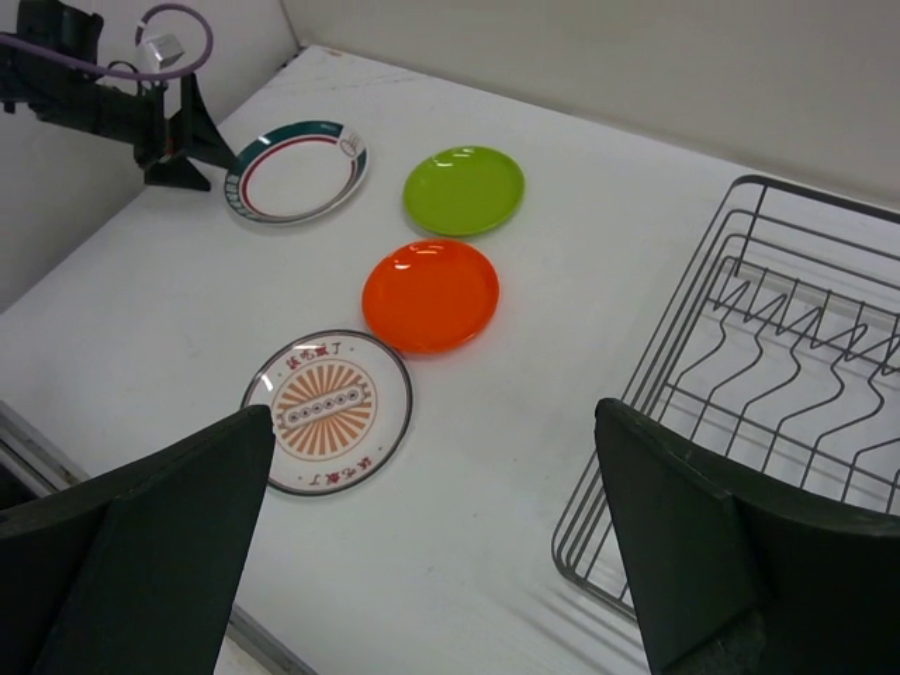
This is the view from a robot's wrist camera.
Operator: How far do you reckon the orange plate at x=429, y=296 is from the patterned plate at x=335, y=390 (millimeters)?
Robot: 144 mm
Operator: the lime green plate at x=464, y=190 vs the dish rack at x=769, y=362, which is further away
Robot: the lime green plate
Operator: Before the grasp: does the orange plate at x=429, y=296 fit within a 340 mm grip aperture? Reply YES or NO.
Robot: YES
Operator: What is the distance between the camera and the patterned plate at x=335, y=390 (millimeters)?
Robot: 575 mm
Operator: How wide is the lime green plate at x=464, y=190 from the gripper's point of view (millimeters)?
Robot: 149 mm
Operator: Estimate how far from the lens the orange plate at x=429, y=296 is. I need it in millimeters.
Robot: 615 mm
